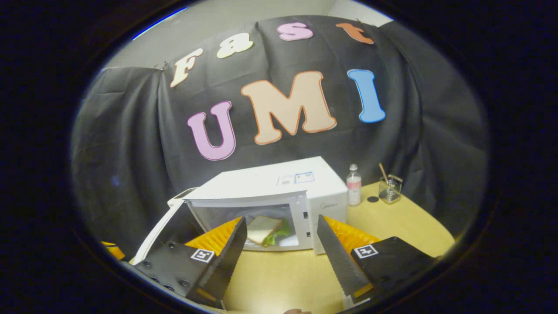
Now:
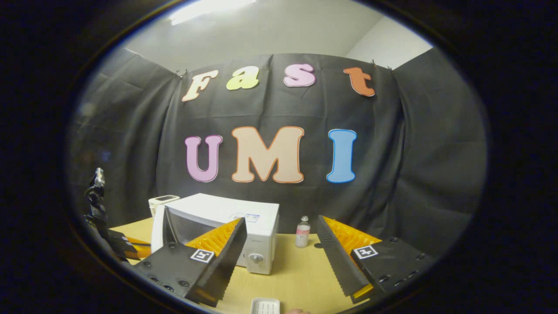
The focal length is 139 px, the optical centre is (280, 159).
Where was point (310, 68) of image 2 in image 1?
[303, 25]
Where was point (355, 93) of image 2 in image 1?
[356, 41]
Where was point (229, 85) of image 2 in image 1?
[220, 54]
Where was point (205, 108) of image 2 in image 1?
[200, 82]
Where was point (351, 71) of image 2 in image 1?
[343, 25]
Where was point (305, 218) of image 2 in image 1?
[353, 166]
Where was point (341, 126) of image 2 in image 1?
[357, 67]
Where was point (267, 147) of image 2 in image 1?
[288, 96]
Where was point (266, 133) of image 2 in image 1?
[281, 83]
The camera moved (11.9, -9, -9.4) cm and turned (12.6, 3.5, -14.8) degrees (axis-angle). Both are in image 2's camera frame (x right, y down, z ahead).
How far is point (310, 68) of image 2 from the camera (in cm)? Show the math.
Same point in image 1: (303, 25)
Lens distortion: too large to triangulate
Depth ≈ 68.8 cm
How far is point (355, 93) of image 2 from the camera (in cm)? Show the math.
Same point in image 1: (356, 41)
Lens distortion: too large to triangulate
Depth ≈ 64.2 cm
